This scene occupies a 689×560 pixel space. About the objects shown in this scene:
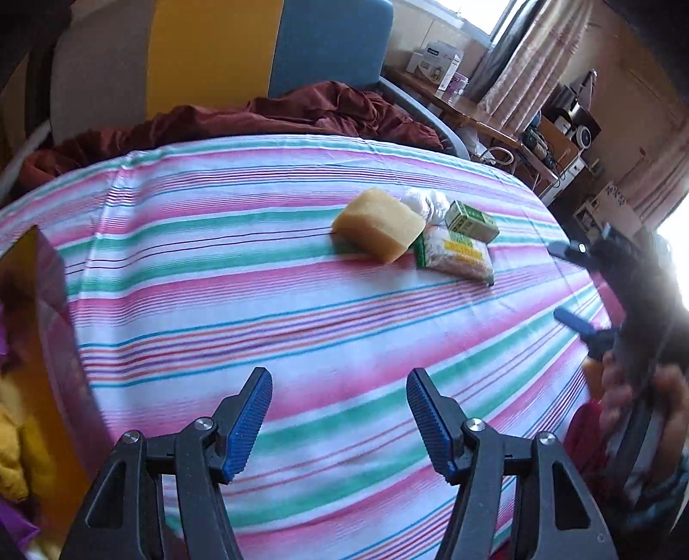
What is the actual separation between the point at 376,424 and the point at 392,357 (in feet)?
0.175

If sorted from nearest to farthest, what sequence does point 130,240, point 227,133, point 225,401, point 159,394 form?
point 225,401 → point 159,394 → point 130,240 → point 227,133

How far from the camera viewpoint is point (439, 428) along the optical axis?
0.075m

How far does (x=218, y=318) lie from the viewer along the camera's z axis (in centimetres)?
17.1

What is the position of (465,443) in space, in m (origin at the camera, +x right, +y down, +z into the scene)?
(0.040, 0.045, 0.069)

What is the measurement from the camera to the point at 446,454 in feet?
0.216

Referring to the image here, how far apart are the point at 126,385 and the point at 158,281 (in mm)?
82

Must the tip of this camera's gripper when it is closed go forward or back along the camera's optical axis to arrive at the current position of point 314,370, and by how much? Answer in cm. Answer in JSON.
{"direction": "forward", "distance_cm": 4.4}

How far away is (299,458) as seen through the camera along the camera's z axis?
5.59 inches

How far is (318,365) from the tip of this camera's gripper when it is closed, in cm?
5.0

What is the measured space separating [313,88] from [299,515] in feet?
2.008

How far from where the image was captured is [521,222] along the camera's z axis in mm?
404

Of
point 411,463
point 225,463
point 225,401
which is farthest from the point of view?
point 411,463

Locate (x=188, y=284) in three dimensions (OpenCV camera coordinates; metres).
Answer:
(-0.112, -0.013, 0.176)

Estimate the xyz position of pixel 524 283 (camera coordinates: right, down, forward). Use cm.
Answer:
(26.1, -2.5, 30.7)

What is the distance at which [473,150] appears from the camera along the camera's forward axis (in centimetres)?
83.1

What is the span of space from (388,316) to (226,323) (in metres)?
0.126

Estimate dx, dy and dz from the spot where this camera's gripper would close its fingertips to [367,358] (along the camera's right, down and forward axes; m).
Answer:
(0.021, 0.007, 0.060)

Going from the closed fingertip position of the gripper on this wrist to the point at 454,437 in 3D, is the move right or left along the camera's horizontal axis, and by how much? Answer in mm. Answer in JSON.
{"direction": "right", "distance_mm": 36}

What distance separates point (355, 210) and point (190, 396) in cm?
19.3

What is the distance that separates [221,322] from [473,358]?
214mm

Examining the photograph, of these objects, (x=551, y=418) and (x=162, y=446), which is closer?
(x=162, y=446)

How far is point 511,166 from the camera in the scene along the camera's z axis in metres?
1.290

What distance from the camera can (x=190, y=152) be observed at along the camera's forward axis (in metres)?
0.245

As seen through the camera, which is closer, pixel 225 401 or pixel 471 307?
pixel 225 401

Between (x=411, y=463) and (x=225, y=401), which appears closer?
(x=225, y=401)

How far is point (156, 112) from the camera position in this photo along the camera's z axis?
47.9 centimetres
